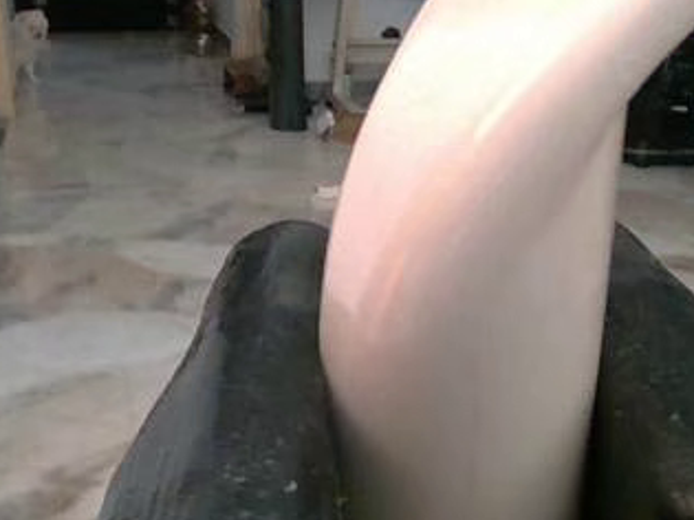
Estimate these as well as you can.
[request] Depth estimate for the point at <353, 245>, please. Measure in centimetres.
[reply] 6.3
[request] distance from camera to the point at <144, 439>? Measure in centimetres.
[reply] 6.5
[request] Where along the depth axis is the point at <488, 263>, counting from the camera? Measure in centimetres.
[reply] 5.7
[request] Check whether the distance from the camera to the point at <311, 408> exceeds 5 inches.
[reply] No
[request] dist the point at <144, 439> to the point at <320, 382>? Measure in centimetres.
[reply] 1.4
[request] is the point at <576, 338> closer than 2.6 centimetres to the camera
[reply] No
